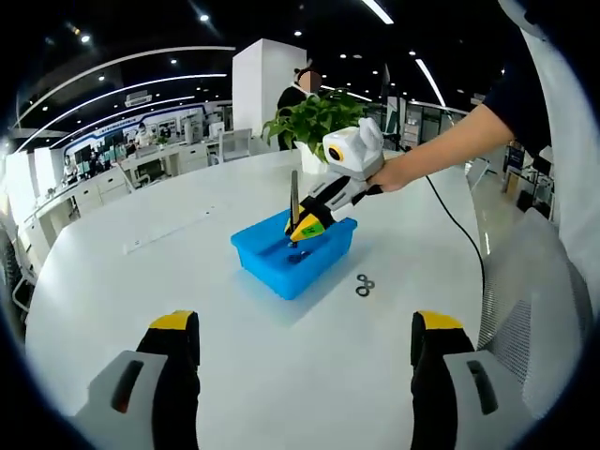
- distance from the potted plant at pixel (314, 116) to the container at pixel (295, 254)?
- 47.2 cm.
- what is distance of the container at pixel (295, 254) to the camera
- 32.1 cm.
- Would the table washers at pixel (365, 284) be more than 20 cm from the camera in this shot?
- Yes.
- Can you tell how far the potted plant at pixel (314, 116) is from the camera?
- 57.0 cm.
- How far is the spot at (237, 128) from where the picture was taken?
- 331.1 cm.
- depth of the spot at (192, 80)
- 362.1 cm.
